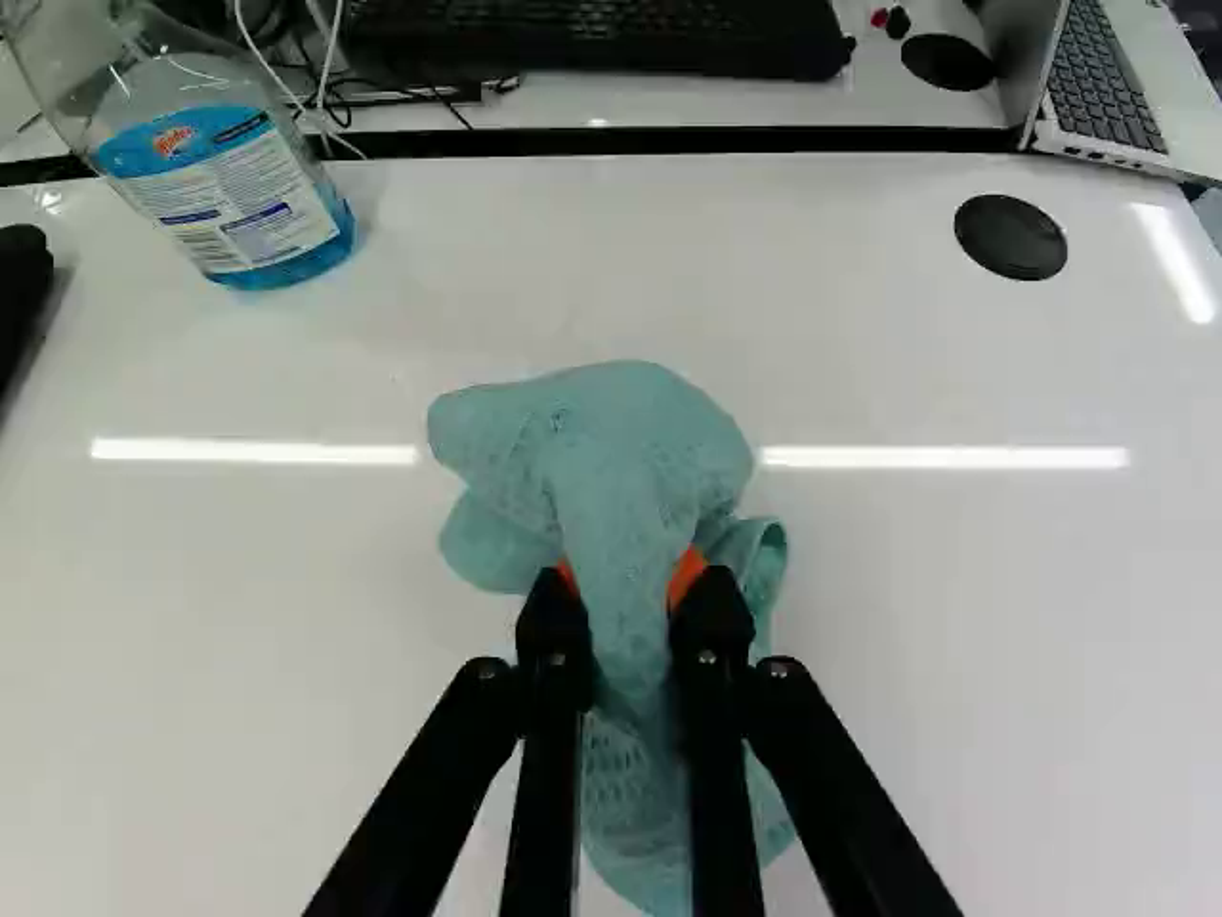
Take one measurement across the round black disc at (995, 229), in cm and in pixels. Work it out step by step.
Physical size ≈ 9.1 cm
Edge pixels: (957, 211), (1065, 264)
Apparent size = √((1065 - 957)² + (264 - 211)²) = 120 px
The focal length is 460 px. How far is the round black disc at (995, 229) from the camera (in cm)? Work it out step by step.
Distance from the camera = focal length · physical size / apparent size = 460 · 9.1 / 120 = 34.9 cm
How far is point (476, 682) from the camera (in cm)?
11.9
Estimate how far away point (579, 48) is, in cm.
39.0
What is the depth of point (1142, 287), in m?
0.34
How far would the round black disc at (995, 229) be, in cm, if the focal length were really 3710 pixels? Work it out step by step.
Distance from the camera = focal length · physical size / apparent size = 3710 · 9.1 / 120 = 281.3 cm
